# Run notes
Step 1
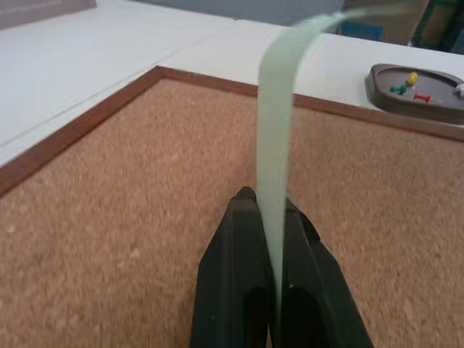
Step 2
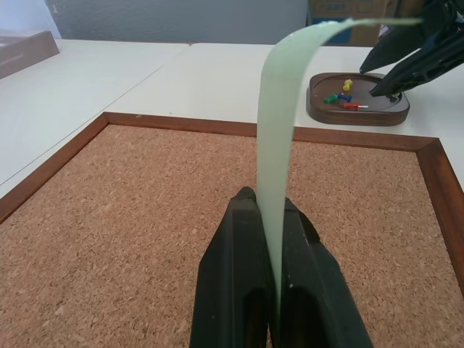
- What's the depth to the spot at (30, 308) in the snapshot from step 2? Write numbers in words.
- fourteen centimetres
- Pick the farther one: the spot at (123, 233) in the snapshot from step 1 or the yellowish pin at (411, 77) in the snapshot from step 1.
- the yellowish pin at (411, 77) in the snapshot from step 1
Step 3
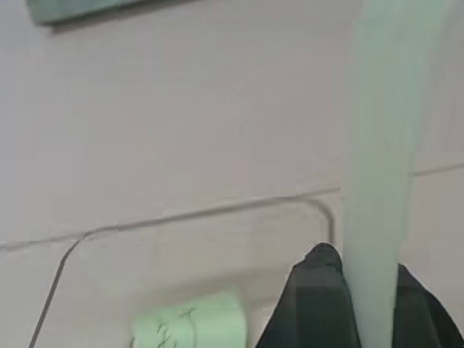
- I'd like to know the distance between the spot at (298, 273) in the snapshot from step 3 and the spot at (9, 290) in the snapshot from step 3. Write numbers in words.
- twenty-four centimetres
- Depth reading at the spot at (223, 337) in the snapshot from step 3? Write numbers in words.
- twenty-one centimetres
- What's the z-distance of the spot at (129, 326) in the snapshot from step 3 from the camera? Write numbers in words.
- twenty-three centimetres
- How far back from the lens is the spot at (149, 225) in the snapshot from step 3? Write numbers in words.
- twenty-eight centimetres
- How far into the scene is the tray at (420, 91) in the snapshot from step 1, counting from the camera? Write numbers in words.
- twenty-seven centimetres
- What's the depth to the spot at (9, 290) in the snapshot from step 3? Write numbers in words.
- twenty-eight centimetres
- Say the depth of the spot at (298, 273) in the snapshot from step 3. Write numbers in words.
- eight centimetres
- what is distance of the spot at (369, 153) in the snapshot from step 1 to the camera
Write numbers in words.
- eighteen centimetres
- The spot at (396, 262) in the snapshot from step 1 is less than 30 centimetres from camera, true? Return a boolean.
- true
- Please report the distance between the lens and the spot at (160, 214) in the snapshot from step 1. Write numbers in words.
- fourteen centimetres
